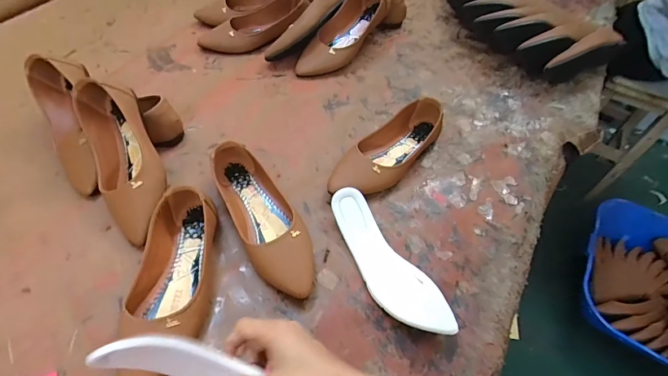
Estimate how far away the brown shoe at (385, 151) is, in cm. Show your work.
Opposite edges: (329, 193), (442, 109)
True span across the view: about 23.0 cm
Apparent span = sqrt((442 - 329)^2 + (193 - 109)^2) = 141 px
Focal length: about 360 px
Distance from the camera = focal length * true span / apparent span = 360 * 23.0 / 141 = 58.7 cm
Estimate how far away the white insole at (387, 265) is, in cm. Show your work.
Opposite edges: (337, 190), (455, 334)
True span across the view: about 25.1 cm
Apparent span = sqrt((455 - 337)^2 + (334 - 190)^2) = 186 px
Distance from the camera = focal length * true span / apparent span = 360 * 25.1 / 186 = 48.6 cm
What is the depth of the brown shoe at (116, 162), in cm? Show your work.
Opposite edges: (88, 78), (140, 247)
True span across the view: about 24.8 cm
Apparent span = sqrt((140 - 88)^2 + (247 - 78)^2) = 177 px
Distance from the camera = focal length * true span / apparent span = 360 * 24.8 / 177 = 50.4 cm
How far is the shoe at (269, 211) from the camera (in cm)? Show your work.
Opposite edges: (231, 141), (303, 298)
True span across the view: about 24.2 cm
Apparent span = sqrt((303 - 231)^2 + (298 - 141)^2) = 173 px
Distance from the camera = focal length * true span / apparent span = 360 * 24.2 / 173 = 50.4 cm
